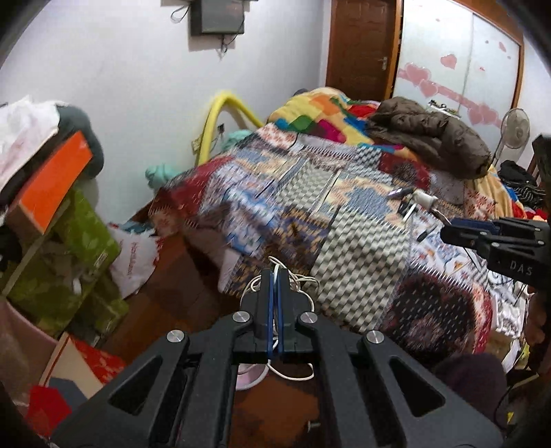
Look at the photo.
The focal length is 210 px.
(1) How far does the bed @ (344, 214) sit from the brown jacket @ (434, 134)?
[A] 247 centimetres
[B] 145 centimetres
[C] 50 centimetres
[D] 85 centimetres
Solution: [C]
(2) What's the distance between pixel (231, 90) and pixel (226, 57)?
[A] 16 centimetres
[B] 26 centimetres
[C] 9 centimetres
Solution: [B]
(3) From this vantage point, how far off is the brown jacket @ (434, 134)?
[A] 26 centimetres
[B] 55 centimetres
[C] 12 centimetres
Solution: [B]
